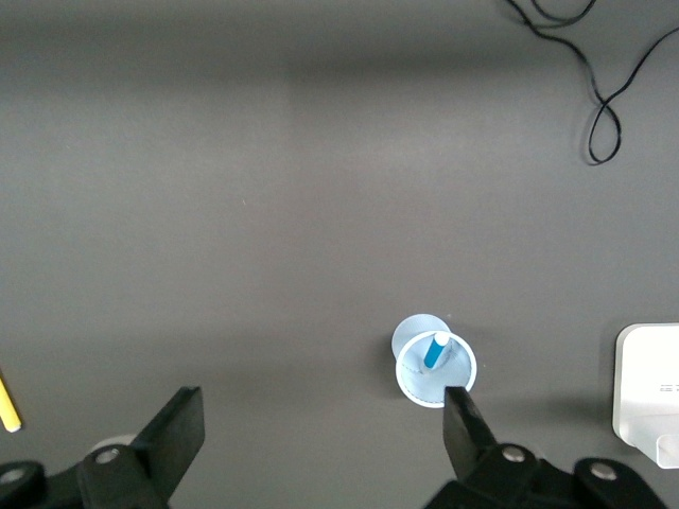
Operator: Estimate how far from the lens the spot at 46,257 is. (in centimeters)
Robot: About 54.7 cm
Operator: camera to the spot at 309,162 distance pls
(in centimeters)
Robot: About 52.9 cm
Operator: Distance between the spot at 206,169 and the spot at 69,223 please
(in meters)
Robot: About 0.199 m
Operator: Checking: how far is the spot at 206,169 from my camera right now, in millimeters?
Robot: About 531 mm
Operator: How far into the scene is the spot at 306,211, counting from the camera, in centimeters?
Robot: About 53.6 cm
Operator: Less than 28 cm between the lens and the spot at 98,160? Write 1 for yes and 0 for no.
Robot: 0
